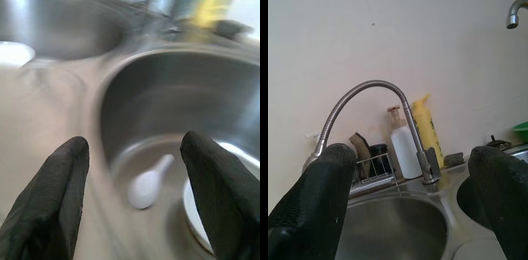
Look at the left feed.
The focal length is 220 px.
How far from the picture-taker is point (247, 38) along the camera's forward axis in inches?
16.75

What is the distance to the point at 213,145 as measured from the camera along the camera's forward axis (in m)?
0.085

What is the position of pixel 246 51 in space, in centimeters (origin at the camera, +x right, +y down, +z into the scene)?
(19.5, -13.1, 37.7)

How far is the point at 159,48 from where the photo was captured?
12.37 inches

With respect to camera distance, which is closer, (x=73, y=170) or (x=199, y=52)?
(x=73, y=170)

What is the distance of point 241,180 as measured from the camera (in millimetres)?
65

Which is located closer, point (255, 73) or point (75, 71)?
point (75, 71)

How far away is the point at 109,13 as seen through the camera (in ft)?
1.404

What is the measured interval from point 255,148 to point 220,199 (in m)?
0.353

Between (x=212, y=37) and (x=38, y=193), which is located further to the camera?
(x=212, y=37)

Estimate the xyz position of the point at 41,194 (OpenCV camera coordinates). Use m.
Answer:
(-0.024, 0.018, 0.059)

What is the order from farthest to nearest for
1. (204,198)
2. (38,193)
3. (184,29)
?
1. (184,29)
2. (204,198)
3. (38,193)

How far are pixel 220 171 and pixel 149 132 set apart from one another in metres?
0.274

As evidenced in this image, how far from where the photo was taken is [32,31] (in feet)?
1.586

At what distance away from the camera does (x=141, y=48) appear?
30.2cm

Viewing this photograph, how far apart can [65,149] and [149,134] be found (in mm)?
270

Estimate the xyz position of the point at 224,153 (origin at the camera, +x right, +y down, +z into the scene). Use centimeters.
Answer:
(3.3, 0.8, 7.9)

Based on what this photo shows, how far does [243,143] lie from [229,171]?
1.147ft

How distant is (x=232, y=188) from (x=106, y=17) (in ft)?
1.443

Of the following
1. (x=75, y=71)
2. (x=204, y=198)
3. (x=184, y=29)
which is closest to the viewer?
(x=204, y=198)

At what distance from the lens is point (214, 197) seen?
0.073m

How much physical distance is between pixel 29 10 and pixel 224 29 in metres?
0.406

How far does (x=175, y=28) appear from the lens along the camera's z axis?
366mm
